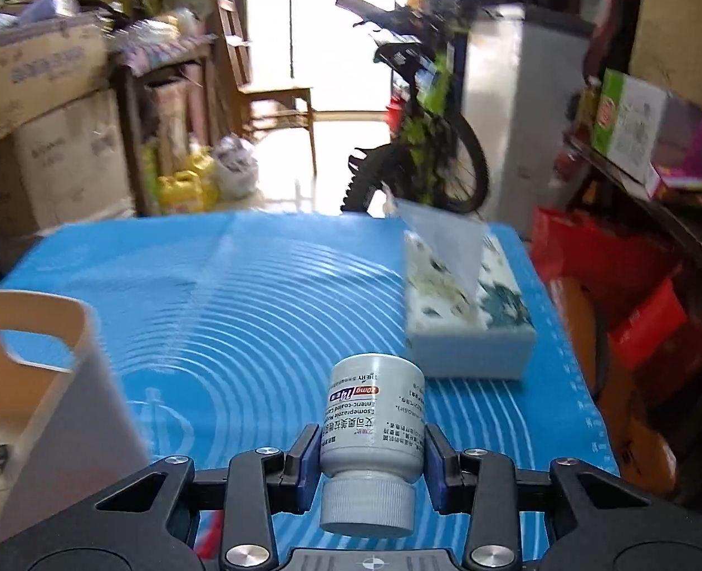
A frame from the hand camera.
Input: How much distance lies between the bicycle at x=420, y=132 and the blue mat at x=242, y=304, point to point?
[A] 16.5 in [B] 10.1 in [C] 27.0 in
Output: [C]
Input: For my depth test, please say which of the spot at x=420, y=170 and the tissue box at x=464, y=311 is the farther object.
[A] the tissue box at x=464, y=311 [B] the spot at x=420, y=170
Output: [B]
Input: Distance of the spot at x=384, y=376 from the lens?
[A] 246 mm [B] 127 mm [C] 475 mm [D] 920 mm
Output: [B]
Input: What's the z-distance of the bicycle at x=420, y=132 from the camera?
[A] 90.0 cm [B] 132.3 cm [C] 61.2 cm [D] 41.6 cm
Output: [A]
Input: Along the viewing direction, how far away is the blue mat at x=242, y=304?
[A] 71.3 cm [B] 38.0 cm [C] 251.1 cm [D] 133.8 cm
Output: [B]
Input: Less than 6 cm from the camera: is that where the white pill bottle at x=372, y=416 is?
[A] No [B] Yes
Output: [A]
